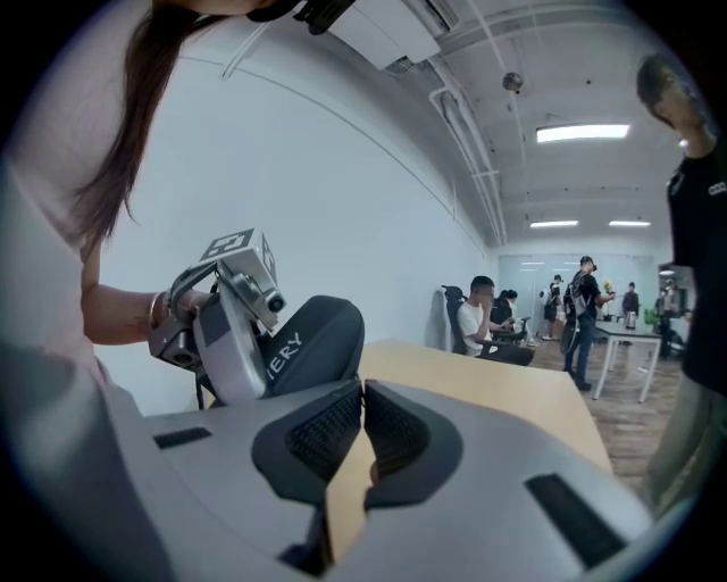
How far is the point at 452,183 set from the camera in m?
2.131

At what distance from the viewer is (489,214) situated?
8.980 feet

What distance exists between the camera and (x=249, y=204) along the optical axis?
55.8 centimetres

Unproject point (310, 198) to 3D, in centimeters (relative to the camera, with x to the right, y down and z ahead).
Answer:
(-26.2, -45.7, 73.8)

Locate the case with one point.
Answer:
(314, 338)

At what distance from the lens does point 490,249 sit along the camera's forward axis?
13.886ft

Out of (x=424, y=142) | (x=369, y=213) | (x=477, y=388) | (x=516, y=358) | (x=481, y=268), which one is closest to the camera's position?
(x=477, y=388)

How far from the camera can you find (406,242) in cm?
127.5

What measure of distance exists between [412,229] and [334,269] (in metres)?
0.846

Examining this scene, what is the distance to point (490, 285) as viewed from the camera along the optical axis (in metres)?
1.329

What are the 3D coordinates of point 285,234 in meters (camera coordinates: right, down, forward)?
(-0.340, -0.252, 0.670)

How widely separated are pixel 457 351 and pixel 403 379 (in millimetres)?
1130

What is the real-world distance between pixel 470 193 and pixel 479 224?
81.7cm

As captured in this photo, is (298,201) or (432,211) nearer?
(298,201)

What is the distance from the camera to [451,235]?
1.976 meters

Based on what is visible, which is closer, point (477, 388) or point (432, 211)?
point (477, 388)

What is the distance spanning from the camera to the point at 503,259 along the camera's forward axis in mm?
3949

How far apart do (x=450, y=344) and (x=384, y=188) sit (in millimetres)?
1919
